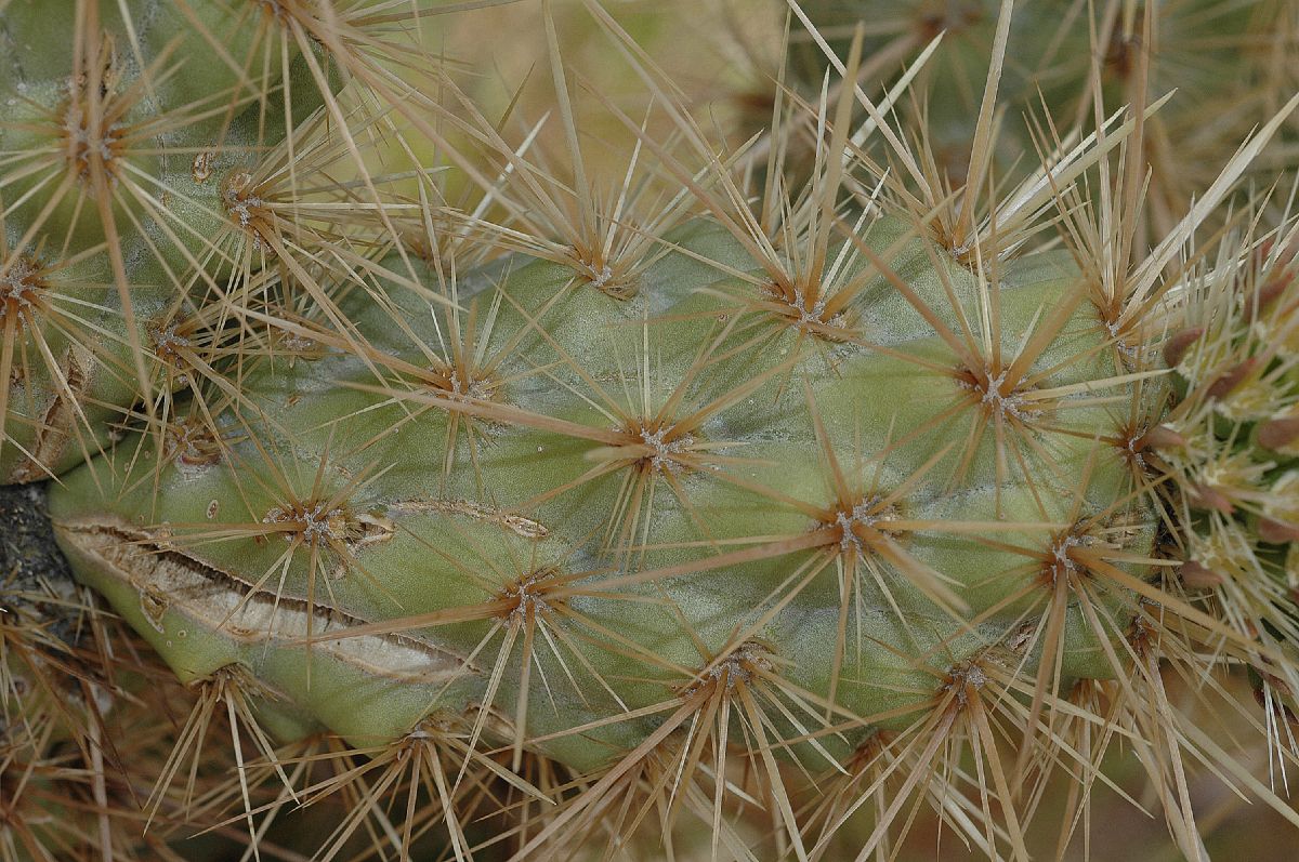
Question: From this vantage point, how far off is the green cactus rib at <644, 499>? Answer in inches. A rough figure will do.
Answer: Close to 7 in.

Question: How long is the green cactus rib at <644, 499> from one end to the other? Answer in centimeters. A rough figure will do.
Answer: 11 cm, roughly.

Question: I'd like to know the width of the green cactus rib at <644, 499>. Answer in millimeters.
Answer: Roughly 47 mm.

